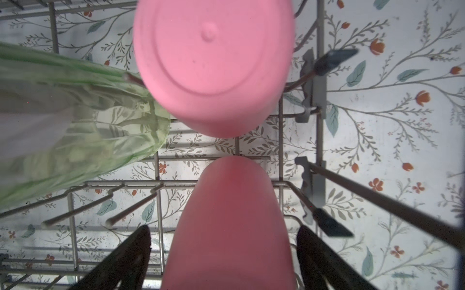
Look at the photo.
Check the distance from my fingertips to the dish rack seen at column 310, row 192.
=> The dish rack seen at column 310, row 192 is 7.2 cm away.
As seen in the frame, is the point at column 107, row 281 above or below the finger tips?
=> In the frame, the point at column 107, row 281 is below the finger tips.
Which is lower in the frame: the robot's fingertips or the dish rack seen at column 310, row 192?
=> The robot's fingertips are lower in the frame.
